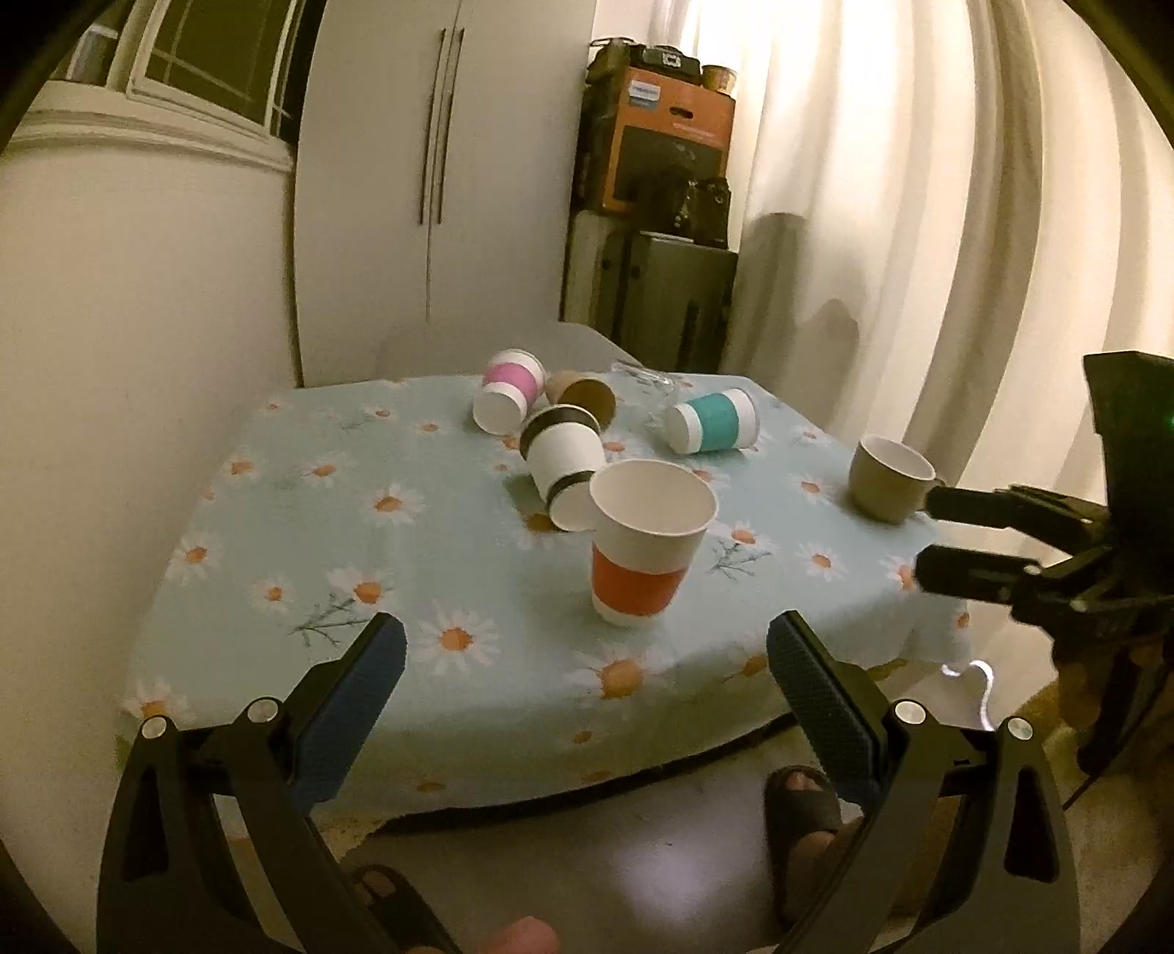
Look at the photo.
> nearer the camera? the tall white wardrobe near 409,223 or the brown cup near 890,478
the brown cup
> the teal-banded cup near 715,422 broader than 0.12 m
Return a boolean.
false
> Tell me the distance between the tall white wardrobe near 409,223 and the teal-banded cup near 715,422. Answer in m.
1.392 m
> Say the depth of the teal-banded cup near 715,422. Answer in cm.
46.6 cm
